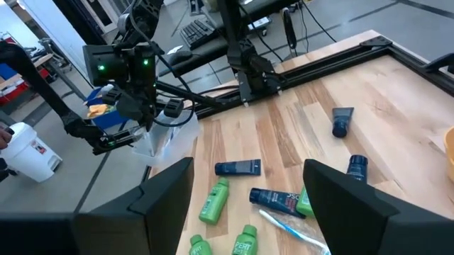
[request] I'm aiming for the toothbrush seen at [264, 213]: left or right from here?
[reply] That's right.
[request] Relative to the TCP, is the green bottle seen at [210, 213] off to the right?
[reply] No.
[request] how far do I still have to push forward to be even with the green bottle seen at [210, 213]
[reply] I'd say 0.264 metres.
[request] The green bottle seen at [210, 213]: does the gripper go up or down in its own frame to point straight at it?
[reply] The gripper should go down.
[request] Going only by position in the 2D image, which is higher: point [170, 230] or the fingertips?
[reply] The fingertips are higher in the 2D image.
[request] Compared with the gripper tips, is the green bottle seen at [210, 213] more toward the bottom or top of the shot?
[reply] The green bottle seen at [210, 213] is closer to the bottom edge than the gripper tips.
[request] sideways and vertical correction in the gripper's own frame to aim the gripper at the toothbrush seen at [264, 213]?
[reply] You'd move 0.057 metres right and 0.241 metres down.
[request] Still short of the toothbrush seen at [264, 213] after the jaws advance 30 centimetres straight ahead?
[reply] No.
